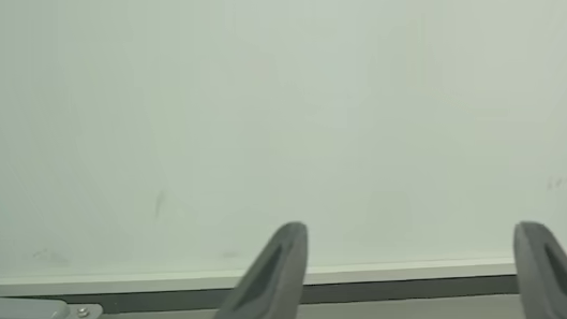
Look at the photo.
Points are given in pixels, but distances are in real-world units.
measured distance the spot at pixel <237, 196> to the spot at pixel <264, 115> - 12.3 centimetres.
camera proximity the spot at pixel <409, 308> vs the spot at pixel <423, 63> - The spot at pixel <423, 63>.
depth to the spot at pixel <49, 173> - 76.1 centimetres.
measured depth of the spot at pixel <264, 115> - 69.3 centimetres.
